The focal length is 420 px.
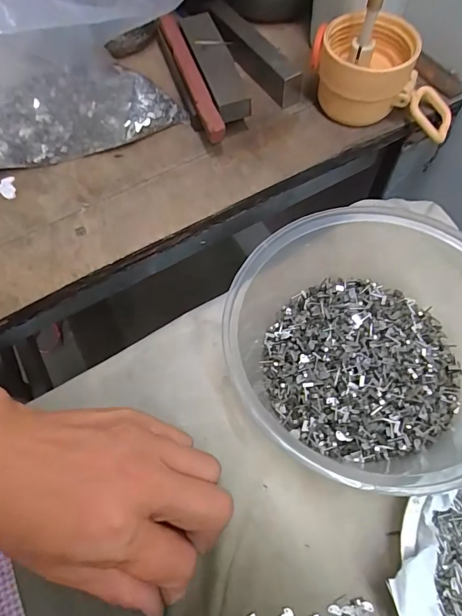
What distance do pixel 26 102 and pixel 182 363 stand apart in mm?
230

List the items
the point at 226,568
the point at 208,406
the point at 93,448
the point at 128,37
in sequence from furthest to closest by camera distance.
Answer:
the point at 128,37
the point at 208,406
the point at 226,568
the point at 93,448

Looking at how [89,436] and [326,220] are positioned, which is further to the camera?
[326,220]

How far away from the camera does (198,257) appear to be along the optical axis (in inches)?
13.94

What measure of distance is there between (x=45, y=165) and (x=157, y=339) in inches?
6.15

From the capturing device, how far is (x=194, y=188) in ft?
0.97

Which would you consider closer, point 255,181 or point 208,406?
point 208,406

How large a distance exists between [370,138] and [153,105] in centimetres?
16.1

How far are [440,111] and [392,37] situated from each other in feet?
0.21

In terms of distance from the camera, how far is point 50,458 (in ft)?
0.59

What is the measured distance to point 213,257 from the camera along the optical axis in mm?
361

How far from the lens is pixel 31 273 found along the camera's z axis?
269 millimetres

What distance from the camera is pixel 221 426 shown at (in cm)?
24.7

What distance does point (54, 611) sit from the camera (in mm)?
205

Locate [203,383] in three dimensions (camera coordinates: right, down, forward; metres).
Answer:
(-0.017, 0.047, 0.261)

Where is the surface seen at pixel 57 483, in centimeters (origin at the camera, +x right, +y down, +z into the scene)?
(-7.2, 7.2, 17.2)

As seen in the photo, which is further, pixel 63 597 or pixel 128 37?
pixel 128 37

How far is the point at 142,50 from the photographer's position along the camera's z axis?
366 millimetres

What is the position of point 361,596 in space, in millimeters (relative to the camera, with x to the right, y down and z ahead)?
(64, 141, 204)

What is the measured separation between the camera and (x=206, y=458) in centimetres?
20.0

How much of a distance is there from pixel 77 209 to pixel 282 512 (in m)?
0.23

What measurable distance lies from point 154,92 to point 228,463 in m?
0.26

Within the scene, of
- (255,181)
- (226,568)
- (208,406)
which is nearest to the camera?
(226,568)
